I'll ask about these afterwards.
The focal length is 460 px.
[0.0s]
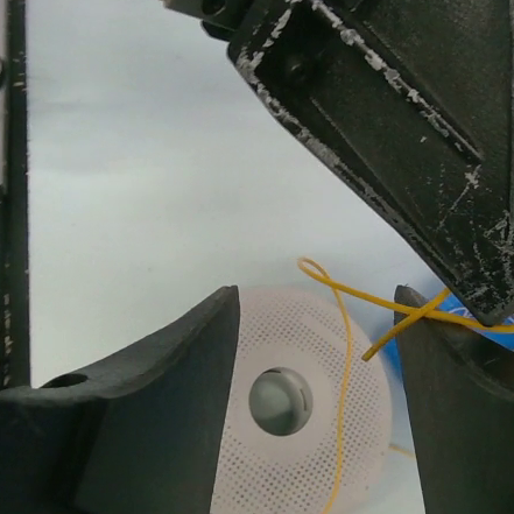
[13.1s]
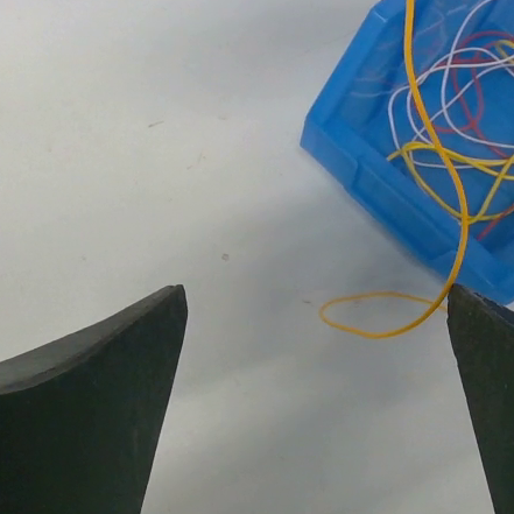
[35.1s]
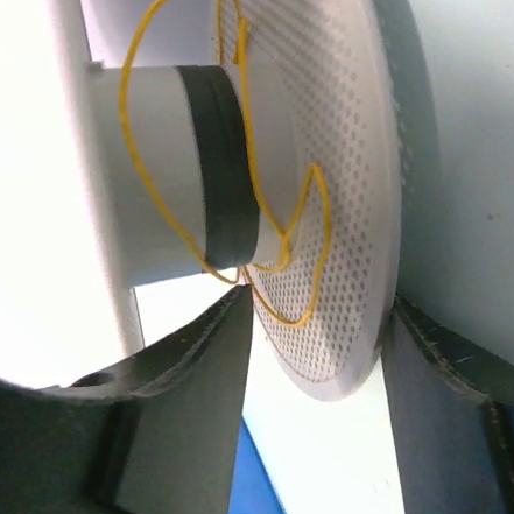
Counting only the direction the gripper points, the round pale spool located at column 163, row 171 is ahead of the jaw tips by 19 mm.
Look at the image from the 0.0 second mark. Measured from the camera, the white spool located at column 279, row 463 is 350 mm away.
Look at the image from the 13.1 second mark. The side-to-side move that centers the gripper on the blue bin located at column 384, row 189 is 38 mm right.
